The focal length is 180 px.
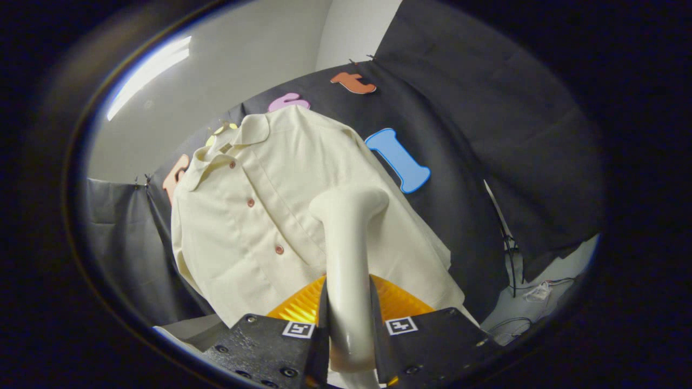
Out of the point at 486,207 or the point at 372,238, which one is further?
the point at 486,207

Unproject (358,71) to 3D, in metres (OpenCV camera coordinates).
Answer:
(0.048, -0.952, 0.827)

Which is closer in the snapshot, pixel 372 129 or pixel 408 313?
pixel 408 313

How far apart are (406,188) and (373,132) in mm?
307

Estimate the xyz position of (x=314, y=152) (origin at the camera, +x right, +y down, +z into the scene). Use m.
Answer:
(-0.060, -0.093, 0.280)

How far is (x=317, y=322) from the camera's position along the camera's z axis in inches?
2.92

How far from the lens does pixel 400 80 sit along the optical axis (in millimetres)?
739

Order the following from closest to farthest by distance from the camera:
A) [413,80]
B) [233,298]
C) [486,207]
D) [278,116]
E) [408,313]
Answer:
[408,313], [233,298], [278,116], [486,207], [413,80]

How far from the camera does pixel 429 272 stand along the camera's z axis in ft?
0.661

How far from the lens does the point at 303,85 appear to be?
0.769 metres

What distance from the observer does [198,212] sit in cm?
24.1

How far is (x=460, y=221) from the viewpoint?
0.579 metres

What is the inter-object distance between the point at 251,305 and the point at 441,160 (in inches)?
30.01

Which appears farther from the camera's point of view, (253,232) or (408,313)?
(253,232)

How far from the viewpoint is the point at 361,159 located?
0.878ft

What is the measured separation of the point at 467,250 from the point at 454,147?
1.615ft

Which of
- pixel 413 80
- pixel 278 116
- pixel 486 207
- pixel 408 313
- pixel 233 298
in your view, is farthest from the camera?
pixel 413 80

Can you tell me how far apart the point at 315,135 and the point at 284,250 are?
0.742 ft

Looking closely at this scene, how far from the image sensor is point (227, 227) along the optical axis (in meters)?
0.235

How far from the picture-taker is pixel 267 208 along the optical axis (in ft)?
0.806

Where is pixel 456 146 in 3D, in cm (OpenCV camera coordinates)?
(45.8, -27.3, 63.5)

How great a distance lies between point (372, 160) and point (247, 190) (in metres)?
0.212

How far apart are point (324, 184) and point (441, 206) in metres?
0.505
